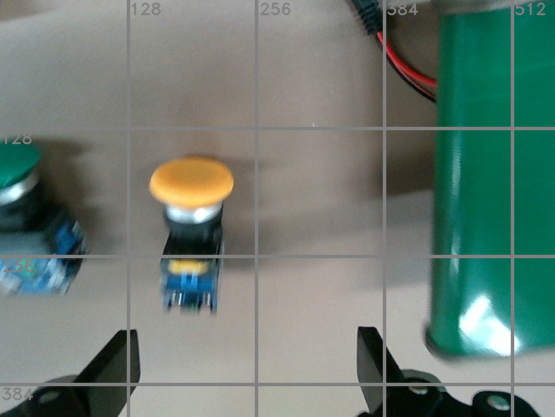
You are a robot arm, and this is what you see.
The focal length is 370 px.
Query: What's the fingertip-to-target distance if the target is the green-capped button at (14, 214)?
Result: 12.5 centimetres
